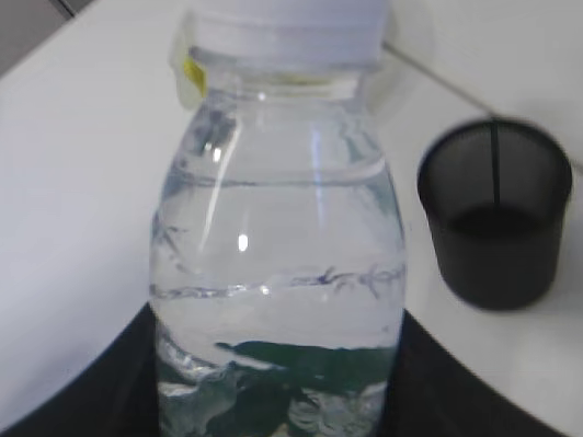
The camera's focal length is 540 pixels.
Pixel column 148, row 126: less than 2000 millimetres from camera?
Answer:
Yes
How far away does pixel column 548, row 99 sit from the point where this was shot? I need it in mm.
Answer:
Around 450 millimetres
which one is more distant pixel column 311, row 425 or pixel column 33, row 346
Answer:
Pixel column 33, row 346
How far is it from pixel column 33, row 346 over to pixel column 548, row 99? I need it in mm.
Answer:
Around 508 millimetres
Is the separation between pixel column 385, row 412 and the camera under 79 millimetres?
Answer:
No
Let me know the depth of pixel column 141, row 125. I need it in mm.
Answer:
Around 614 millimetres
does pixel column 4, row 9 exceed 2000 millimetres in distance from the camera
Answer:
No
